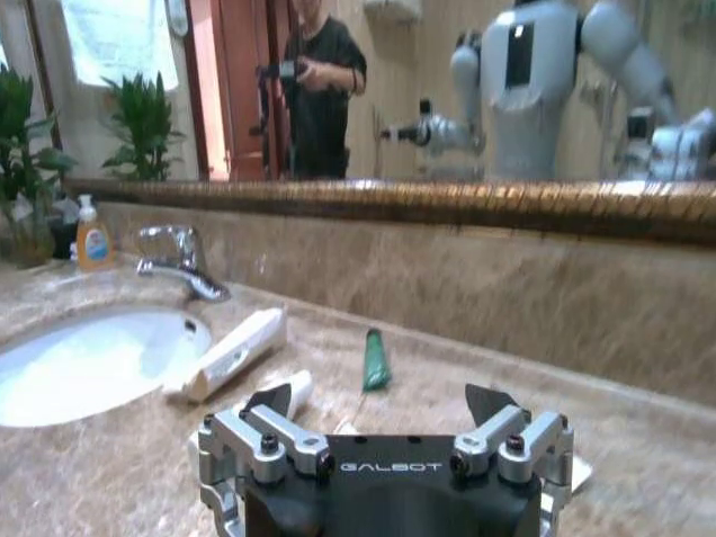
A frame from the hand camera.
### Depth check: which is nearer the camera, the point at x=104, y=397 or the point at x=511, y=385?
the point at x=511, y=385

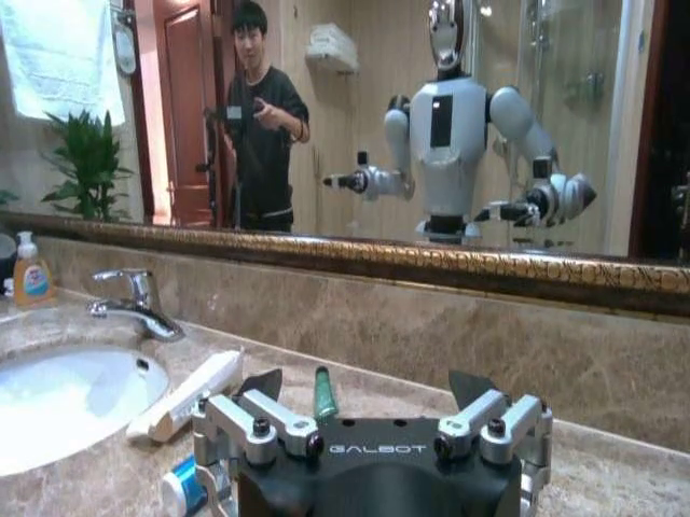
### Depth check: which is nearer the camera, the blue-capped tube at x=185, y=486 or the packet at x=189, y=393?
the blue-capped tube

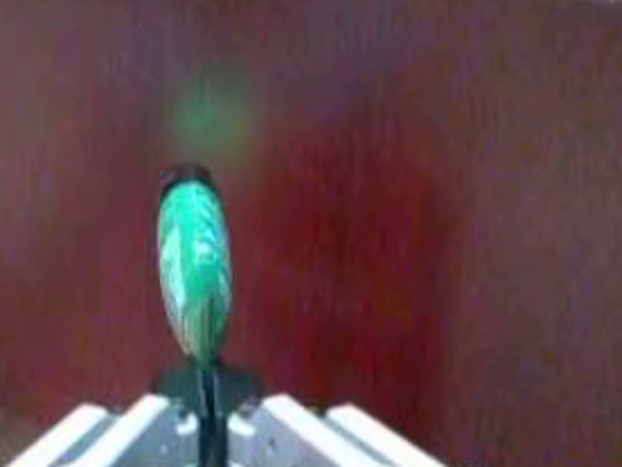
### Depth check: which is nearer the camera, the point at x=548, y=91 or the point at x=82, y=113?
the point at x=548, y=91

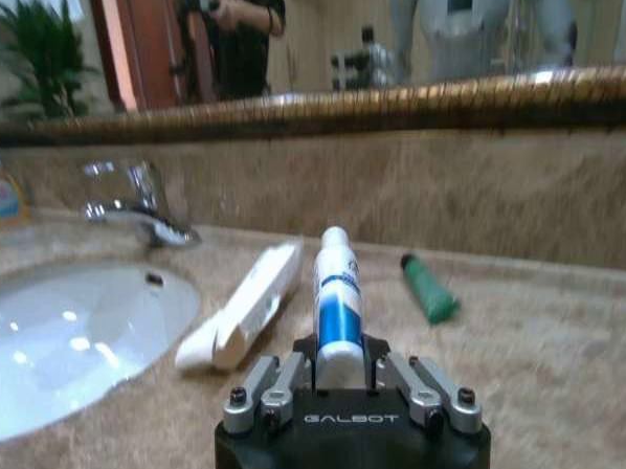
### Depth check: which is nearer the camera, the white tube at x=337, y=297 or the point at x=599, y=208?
the white tube at x=337, y=297

